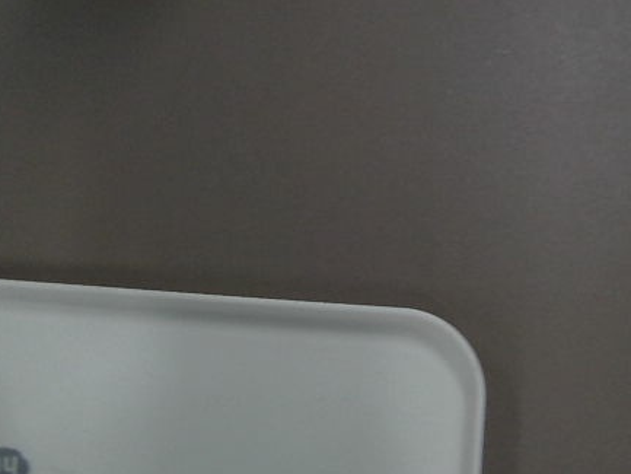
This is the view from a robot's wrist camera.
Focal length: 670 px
Camera distance of point [459, 404] (cm)? No need to be exact. 28
Please report the distance between the lens and point [130, 41]. (Unit: cm) No need to be exact. 34
Point [459, 404] to point [203, 5], how far (cm)? No need to be exact. 22
